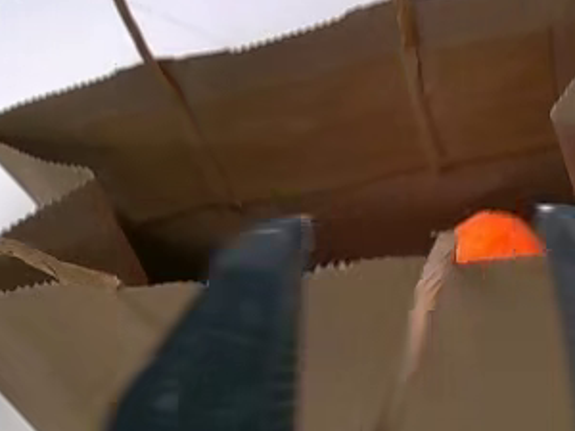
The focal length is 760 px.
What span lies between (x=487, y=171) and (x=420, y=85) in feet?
0.16

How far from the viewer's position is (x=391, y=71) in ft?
0.86

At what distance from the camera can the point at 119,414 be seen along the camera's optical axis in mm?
67

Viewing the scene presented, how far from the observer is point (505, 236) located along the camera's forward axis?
0.25 m

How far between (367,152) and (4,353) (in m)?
0.15

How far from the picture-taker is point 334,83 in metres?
0.27

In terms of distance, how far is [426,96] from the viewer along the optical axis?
0.874 ft

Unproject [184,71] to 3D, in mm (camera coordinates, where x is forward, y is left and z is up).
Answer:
(269, 36, 51)

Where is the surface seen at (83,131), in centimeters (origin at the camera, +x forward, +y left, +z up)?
(28.4, 7.5, 3.1)

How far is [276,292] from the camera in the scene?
7.9 cm

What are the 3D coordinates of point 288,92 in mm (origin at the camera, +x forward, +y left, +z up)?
(271, -1, 44)

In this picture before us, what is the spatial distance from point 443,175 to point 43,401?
0.16 meters

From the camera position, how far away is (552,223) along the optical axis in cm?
9.1

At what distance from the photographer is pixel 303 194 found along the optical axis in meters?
0.30

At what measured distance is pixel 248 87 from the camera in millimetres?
271

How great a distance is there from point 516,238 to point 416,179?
0.174 feet

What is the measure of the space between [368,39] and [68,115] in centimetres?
11.3
